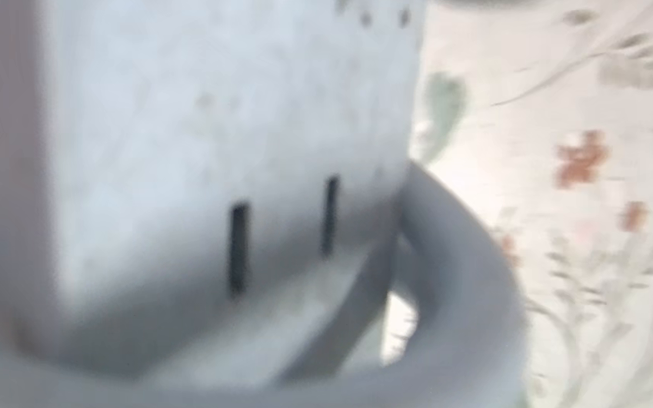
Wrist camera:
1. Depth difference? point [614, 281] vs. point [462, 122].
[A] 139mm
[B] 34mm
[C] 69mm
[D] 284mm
B
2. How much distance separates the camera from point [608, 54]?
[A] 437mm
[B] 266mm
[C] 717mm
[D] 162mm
D
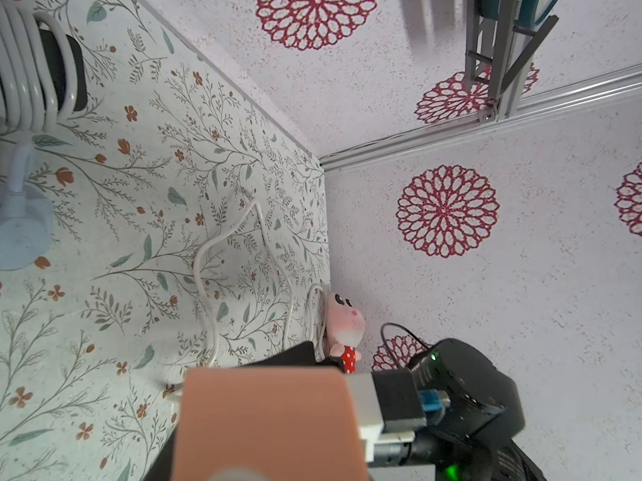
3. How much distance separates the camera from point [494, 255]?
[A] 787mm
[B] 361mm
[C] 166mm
A
